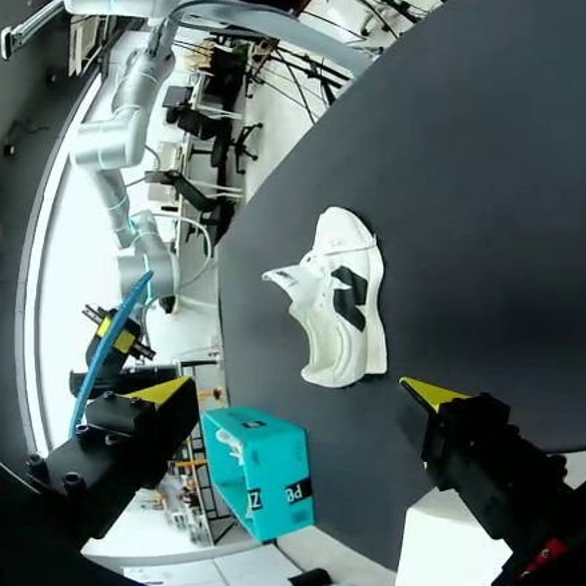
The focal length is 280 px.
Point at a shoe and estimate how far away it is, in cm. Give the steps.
Position in the image: (331, 288)
Edge pixels: (313, 245), (365, 373)
Apparent span = √((365 - 313)² + (373 - 245)²) = 138 px
Real span ≈ 21.5 cm
Depth = focal length × real span / apparent span = 280 × 21.5 / 138 = 43.6 cm
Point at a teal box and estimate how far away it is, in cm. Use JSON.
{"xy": [256, 450], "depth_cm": 50.8}
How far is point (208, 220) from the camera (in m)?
2.40
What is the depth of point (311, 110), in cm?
203.4
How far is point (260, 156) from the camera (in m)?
2.86
